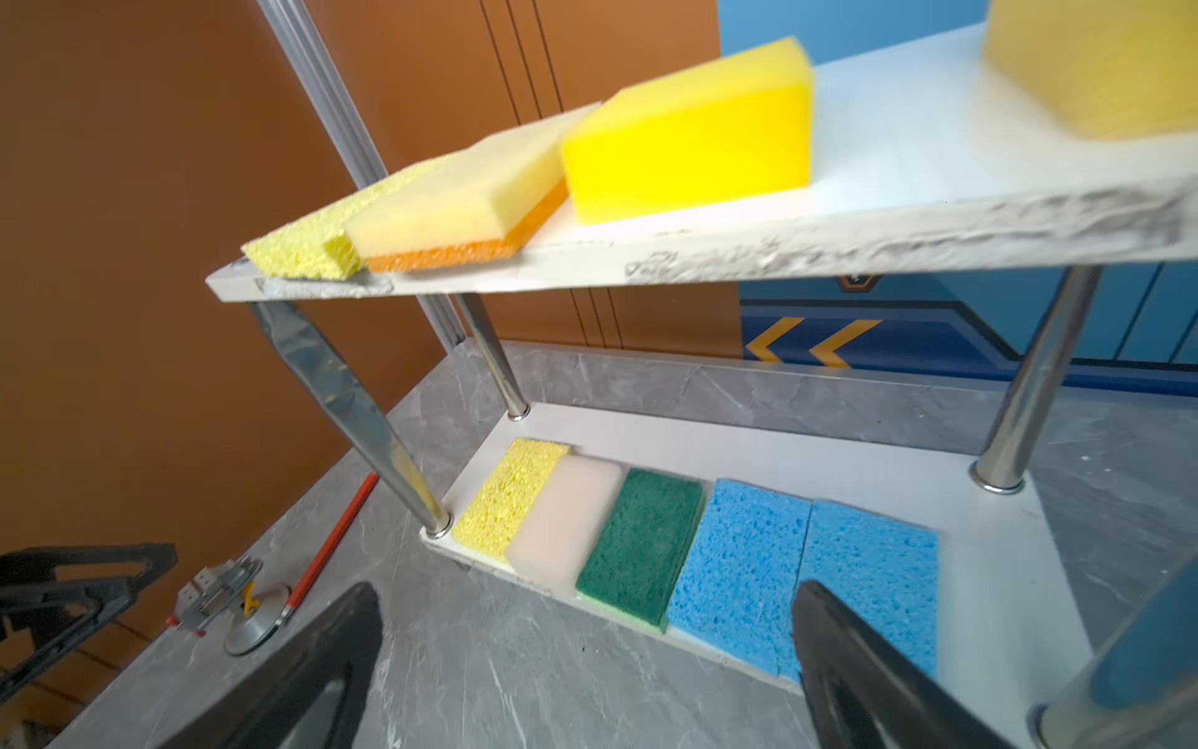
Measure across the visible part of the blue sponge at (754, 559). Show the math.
Physical span ≈ 12.4 cm
Opposite edges: (730, 654), (772, 492)
Span in pixels = √((772 − 730)² + (654 − 492)²) = 167 px
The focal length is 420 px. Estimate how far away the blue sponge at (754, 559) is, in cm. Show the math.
Distance = focal length × physical span ÷ span in pixels = 420 × 12.4 ÷ 167 = 31.2 cm
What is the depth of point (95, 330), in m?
0.50
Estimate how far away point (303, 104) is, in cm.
67.2
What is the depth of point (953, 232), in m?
0.10
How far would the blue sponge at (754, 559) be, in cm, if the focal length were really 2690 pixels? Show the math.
Distance = focal length × physical span ÷ span in pixels = 2690 × 12.4 ÷ 167 = 199.7 cm
